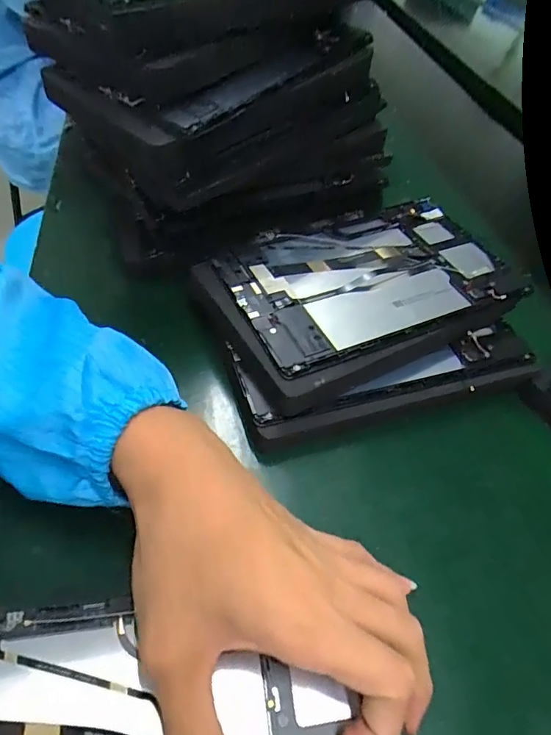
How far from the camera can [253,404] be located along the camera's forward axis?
0.327m

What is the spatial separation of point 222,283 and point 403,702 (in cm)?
28.6

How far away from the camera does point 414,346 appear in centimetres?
35.4

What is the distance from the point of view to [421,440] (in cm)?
33.8

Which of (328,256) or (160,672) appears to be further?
(328,256)

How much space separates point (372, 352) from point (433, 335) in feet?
0.193

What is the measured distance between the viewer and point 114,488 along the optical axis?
0.727 feet

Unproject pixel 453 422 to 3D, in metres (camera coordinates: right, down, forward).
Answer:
(0.133, 0.041, 0.348)

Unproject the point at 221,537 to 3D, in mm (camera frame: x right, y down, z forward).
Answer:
(-23, 74, 202)

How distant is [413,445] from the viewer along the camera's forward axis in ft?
1.105

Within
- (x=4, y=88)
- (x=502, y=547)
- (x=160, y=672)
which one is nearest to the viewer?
(x=160, y=672)

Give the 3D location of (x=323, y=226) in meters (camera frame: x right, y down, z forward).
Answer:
(0.044, -0.129, 0.427)

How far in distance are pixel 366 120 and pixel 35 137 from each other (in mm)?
945

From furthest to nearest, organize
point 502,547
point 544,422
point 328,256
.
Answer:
point 328,256 → point 544,422 → point 502,547

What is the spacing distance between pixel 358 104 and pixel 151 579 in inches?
16.88

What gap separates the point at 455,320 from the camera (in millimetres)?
368

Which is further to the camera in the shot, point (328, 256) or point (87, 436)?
point (328, 256)

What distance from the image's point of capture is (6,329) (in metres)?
0.255

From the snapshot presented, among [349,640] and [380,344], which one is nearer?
[349,640]

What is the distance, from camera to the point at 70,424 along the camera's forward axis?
0.683 feet

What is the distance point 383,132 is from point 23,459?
1.425ft

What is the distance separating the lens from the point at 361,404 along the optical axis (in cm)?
33.9

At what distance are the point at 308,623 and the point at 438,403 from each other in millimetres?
207
